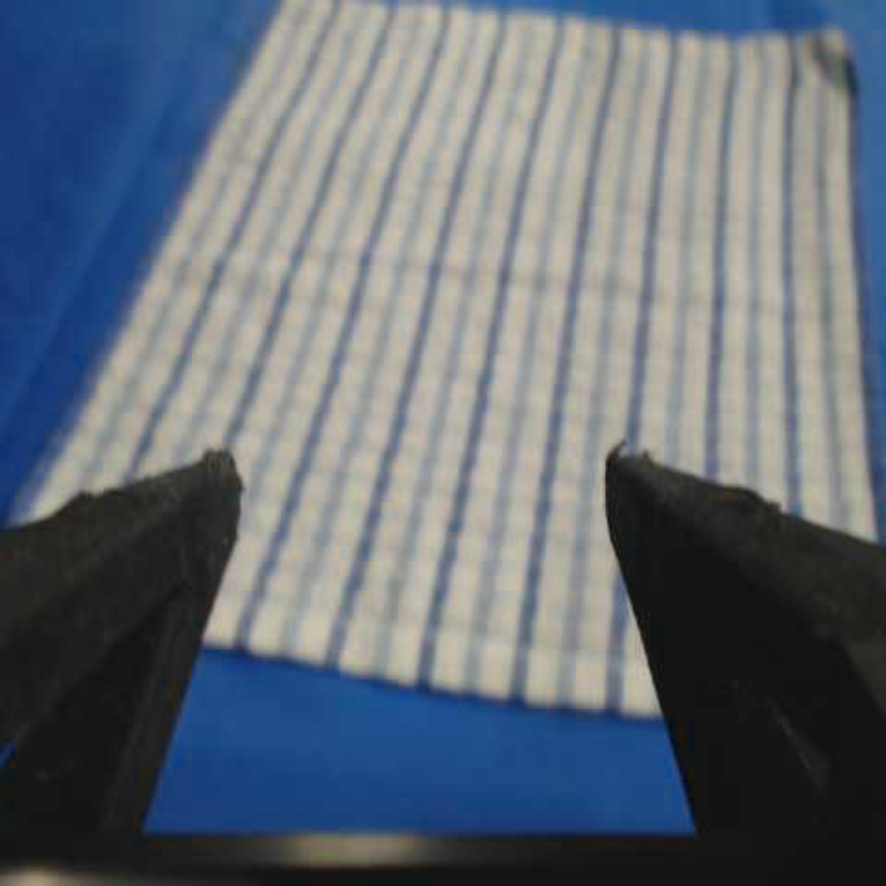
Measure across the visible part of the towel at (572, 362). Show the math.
Physical size ≈ 28.1 cm
Endpoints: (116, 331), (867, 382)
Size in the image = √((867 - 116)² + (382 - 331)²) = 753 px
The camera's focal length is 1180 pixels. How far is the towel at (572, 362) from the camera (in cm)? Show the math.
Distance = focal length × physical size / size in the image = 1180 × 28.1 / 753 = 44.0 cm
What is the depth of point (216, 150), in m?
0.510
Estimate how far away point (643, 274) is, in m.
0.468
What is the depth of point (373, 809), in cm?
33.3
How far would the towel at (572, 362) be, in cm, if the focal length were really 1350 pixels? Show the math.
Distance = focal length × physical size / size in the image = 1350 × 28.1 / 753 = 50.4 cm
